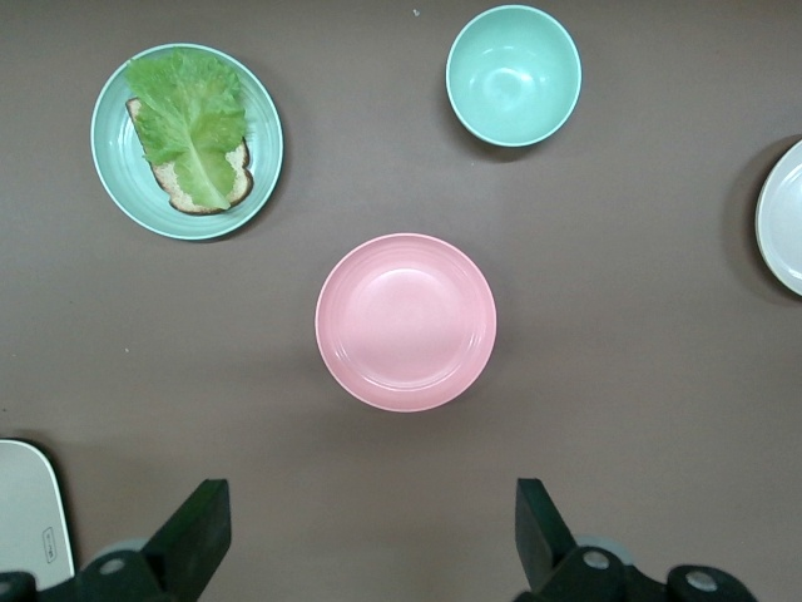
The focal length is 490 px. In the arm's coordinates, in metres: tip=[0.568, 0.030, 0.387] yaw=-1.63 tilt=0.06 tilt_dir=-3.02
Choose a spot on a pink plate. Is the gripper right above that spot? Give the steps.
Pink plate: pixel (405, 320)
Where the gripper would land: (392, 311)
Gap right in the picture ≈ 0.015 m
Gap up in the picture ≈ -0.010 m
Picture right, in the arm's axes = (cos(yaw), sin(yaw)) = (cos(-1.63), sin(-1.63)) = (-0.059, -0.998)
Picture up, in the arm's axes = (-sin(yaw), cos(yaw)) = (0.998, -0.059)
Move = gap right × picture right + gap up × picture up = 0.015 × (-0.059, -0.998) + (-0.010) × (0.998, -0.059) = (-0.011, -0.014) m
New position = tip + move = (0.568, 0.030) + (-0.011, -0.014) = (0.557, 0.016) m
Length of the move = √((-0.011)² + (-0.014)²) = 0.018 m
Lined up (within 0.02 m)? 0.018 < 0.02, so yes
